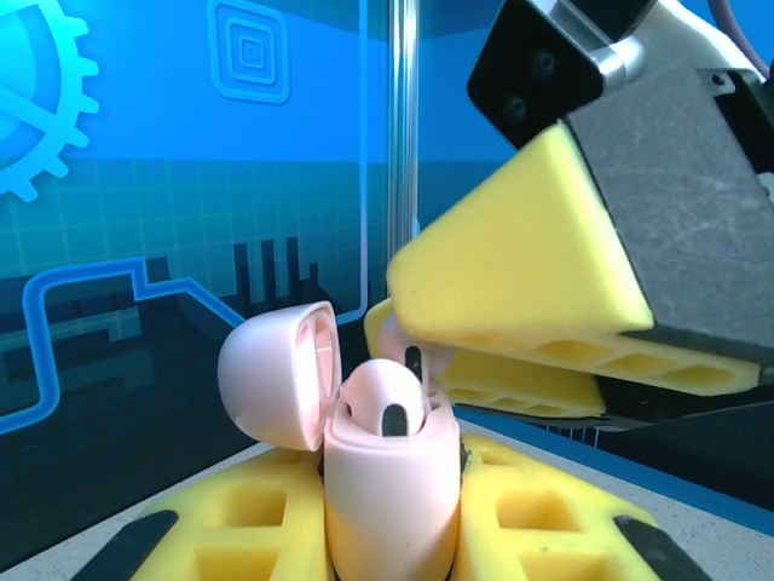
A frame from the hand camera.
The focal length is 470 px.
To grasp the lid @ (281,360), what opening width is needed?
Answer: About 2.1 cm
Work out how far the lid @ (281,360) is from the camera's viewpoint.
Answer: About 7.2 cm
